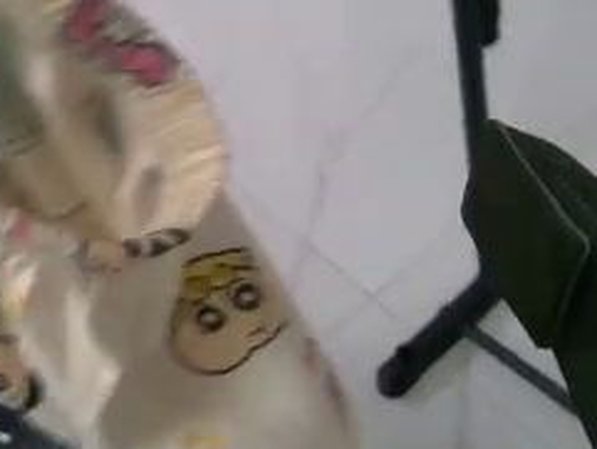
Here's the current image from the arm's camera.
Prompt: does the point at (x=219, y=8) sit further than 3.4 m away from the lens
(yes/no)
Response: No.

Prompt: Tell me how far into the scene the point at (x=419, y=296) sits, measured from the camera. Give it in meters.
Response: ~1.19 m.

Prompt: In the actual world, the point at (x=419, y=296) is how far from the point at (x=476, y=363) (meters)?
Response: ~0.12 m.

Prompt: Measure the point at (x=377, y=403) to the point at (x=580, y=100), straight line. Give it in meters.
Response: ~0.58 m.

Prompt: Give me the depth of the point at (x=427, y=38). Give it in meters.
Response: ~1.47 m.

